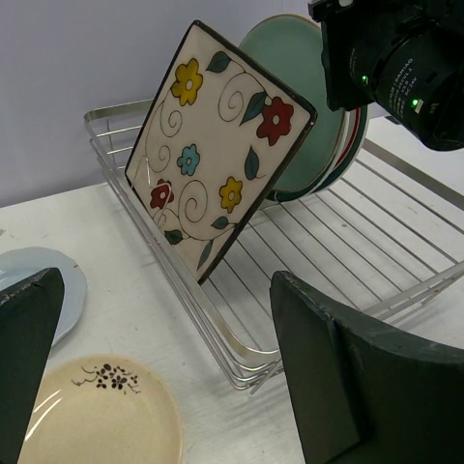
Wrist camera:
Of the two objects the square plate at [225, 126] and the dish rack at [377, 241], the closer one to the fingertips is the square plate.
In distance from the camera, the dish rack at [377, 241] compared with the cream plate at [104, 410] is farther.
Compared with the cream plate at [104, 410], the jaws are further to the right in the image.
